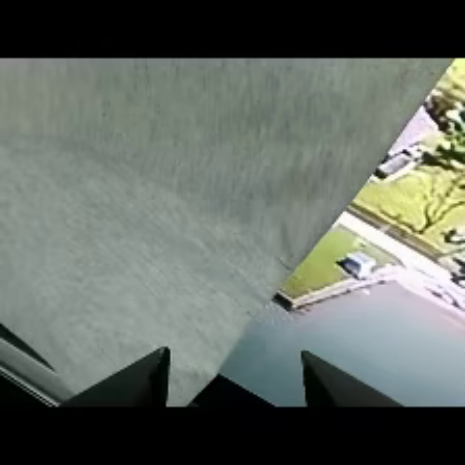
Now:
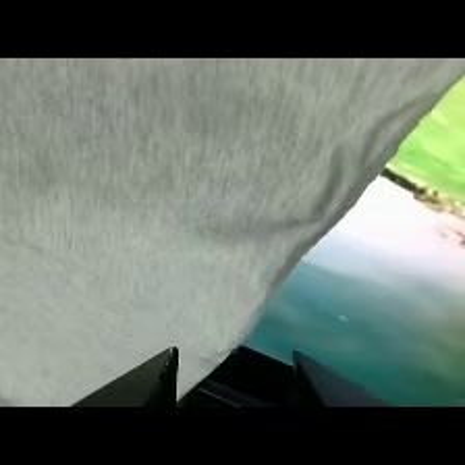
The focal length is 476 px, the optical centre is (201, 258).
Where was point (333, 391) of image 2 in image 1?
on the gripper
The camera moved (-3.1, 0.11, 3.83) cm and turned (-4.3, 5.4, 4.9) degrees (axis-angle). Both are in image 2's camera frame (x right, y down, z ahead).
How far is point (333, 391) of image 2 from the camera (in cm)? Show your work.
In image 1: it moves with the camera, so can't triangulate
Depth by eye ~ 14.7 cm
